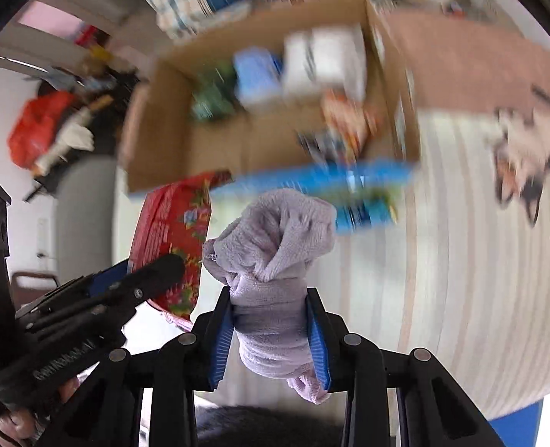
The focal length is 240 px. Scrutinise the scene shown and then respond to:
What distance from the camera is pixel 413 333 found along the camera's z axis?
0.746 ft

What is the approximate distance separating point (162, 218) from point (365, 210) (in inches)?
7.87

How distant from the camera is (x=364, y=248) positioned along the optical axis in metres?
0.26

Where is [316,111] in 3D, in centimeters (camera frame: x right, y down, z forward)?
(5.6, -15.0, 28.8)

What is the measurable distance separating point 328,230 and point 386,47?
0.26 metres

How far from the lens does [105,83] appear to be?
1.30 metres

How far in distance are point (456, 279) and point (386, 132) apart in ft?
0.64

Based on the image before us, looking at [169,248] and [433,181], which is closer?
[169,248]

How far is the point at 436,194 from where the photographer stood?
0.761 feet

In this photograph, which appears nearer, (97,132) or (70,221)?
(70,221)

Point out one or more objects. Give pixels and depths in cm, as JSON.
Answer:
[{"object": "blue packet", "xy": [366, 215], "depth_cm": 24.4}, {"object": "rolled lilac towel", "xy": [271, 248], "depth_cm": 10.5}, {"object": "box", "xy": [155, 133], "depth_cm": 30.1}]

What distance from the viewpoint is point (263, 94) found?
0.950 feet

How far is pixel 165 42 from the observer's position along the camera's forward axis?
63.98 inches

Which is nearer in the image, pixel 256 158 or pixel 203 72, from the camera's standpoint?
pixel 256 158

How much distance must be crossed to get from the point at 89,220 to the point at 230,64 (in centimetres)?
43.6

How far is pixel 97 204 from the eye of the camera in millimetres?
430

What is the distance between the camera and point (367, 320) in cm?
25.2

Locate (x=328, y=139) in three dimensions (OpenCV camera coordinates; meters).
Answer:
(0.058, -0.092, 0.245)
